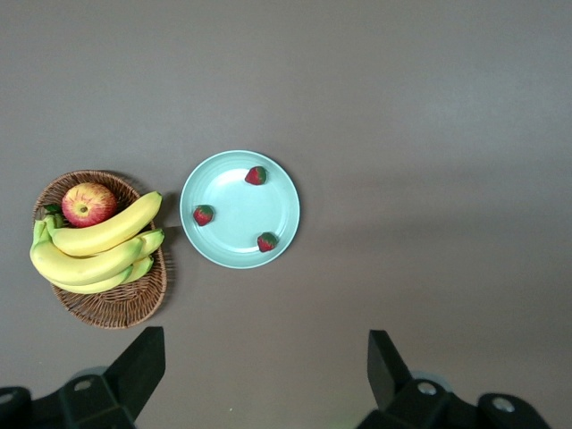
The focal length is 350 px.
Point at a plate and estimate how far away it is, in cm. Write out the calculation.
Pixel: (239, 212)
Edges: (180, 209), (299, 209)
Size in pixels = 299 - 180 = 119 px
Physical size ≈ 19.8 cm
Distance from the camera = focal length × physical size / size in pixels = 350 × 19.8 / 119 = 58.2 cm
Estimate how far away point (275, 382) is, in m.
0.658
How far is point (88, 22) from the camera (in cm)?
54.3
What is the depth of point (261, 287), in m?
0.622
